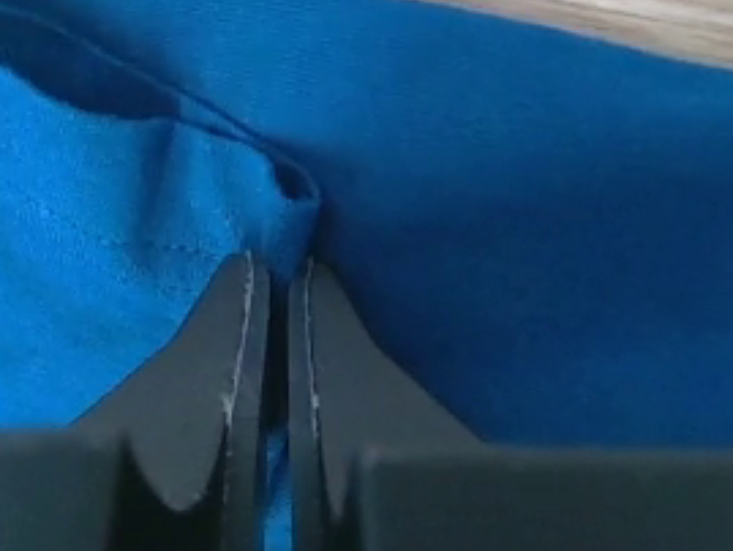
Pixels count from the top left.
Looking through the camera, point [565, 293] is about 132 mm away.
The range from the camera to point [538, 339] is 136 mm.
The estimated depth of point [649, 276] from the camera is 127 mm.
